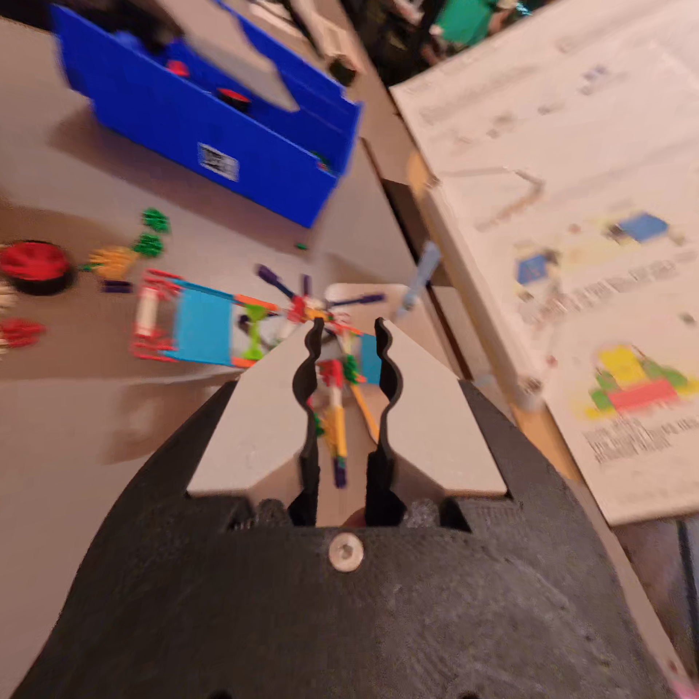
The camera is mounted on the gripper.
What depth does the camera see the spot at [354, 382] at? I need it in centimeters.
28 centimeters

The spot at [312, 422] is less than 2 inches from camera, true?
No

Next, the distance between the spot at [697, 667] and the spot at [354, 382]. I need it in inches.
112 inches

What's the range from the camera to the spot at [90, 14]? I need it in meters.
0.36 meters

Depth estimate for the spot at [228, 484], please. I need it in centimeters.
6 centimeters

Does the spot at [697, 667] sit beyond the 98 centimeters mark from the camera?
Yes

